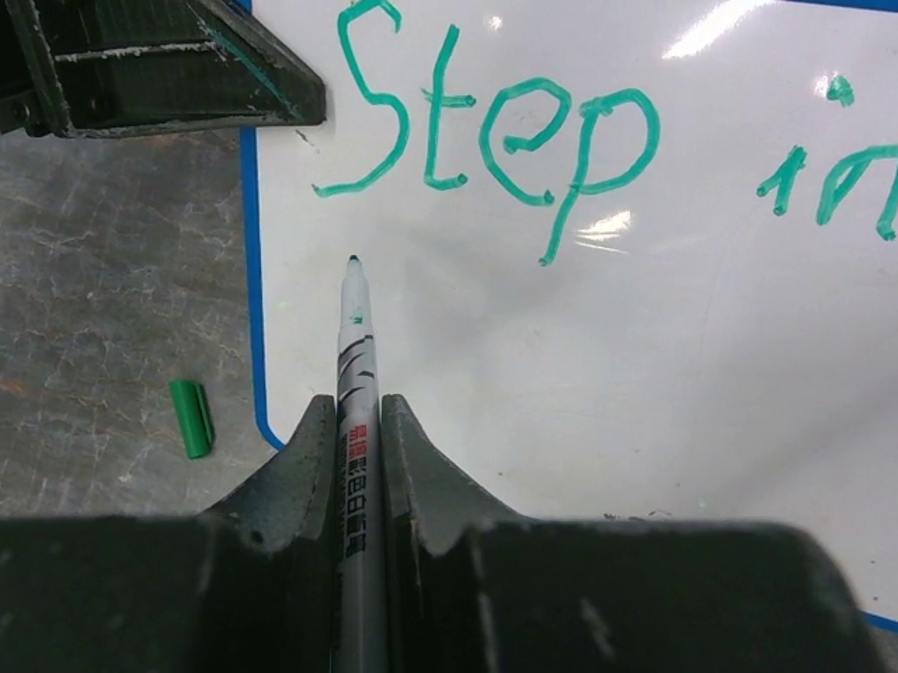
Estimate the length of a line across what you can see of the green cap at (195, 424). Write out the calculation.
Real span ≈ 4.0 cm
Opposite edges: (185, 381), (203, 456)
Span in the image = √((203 − 185)² + (456 − 381)²) = 77 px
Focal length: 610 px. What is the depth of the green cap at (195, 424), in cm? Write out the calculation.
Depth = focal length × real span ÷ span in the image = 610 × 4.0 ÷ 77 = 31.7 cm
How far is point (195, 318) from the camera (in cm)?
33.3
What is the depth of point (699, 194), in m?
0.17
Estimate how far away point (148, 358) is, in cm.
33.2
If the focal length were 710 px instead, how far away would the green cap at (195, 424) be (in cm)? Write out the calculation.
Depth = focal length × real span ÷ span in the image = 710 × 4.0 ÷ 77 = 36.9 cm
